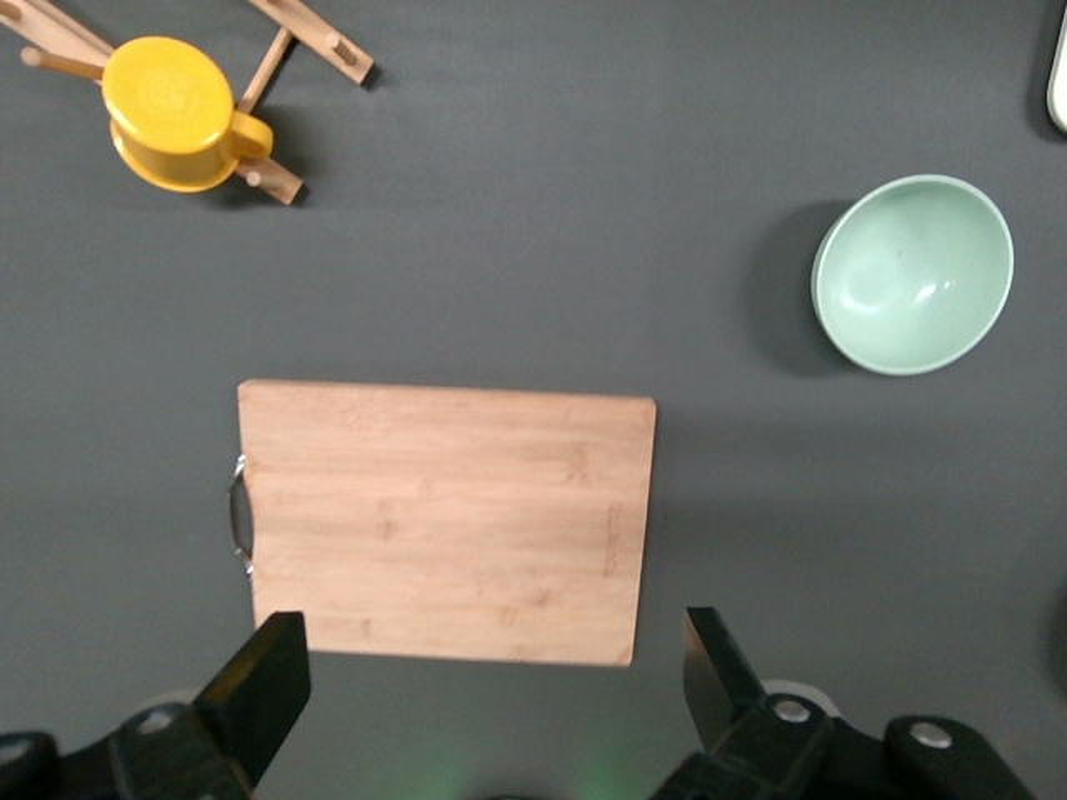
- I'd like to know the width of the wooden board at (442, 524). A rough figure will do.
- 13 in
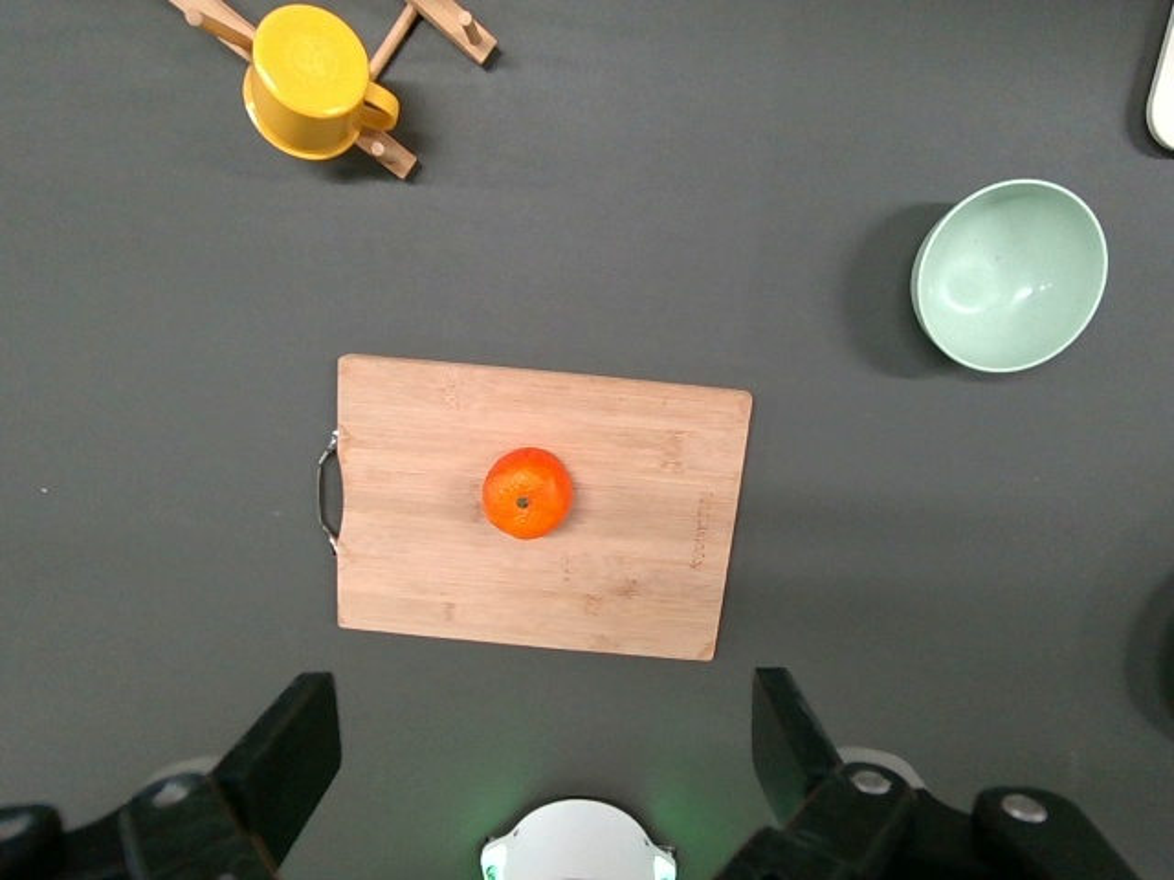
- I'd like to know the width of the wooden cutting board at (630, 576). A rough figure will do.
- 13 in
